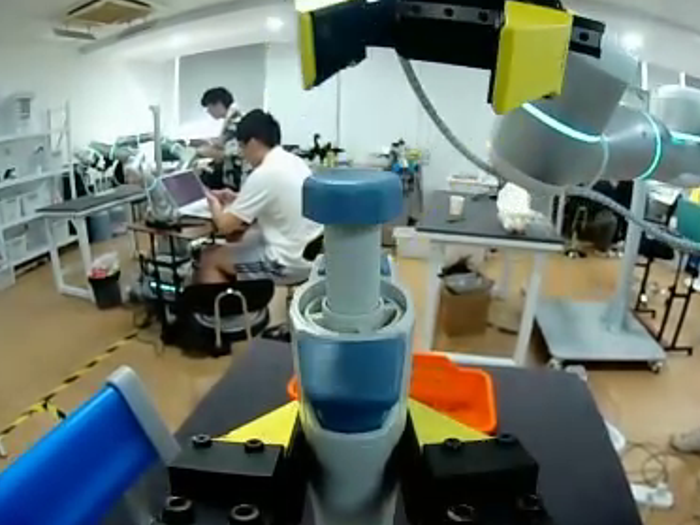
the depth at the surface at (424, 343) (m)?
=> 2.142 meters
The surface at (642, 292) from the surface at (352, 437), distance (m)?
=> 3.264 meters
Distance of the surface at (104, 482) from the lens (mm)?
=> 208 millimeters
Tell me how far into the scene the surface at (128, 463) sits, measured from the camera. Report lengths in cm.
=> 23.4 centimeters
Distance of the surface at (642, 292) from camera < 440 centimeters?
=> yes
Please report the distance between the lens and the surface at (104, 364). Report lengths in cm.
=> 195.0 centimeters
